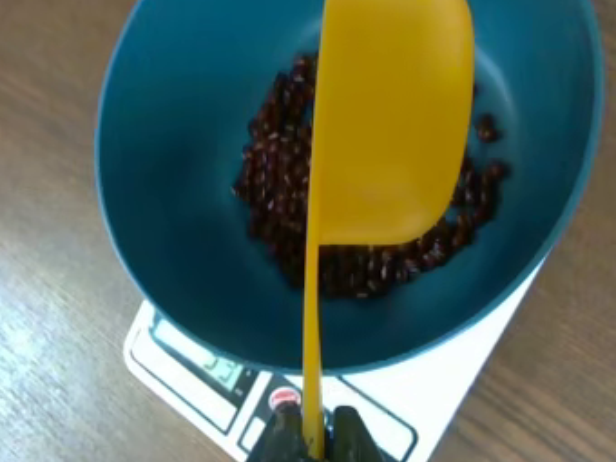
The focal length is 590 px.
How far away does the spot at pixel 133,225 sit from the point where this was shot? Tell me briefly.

8.4 inches.

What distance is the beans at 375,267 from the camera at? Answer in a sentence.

That's 9.1 inches.

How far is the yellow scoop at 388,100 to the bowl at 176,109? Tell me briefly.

roughly 5.7 inches

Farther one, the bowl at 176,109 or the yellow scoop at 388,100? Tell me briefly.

The bowl.

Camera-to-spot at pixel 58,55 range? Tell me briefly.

Close to 14.7 inches.

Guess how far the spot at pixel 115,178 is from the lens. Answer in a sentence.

The camera is 8.5 inches from the spot at pixel 115,178.

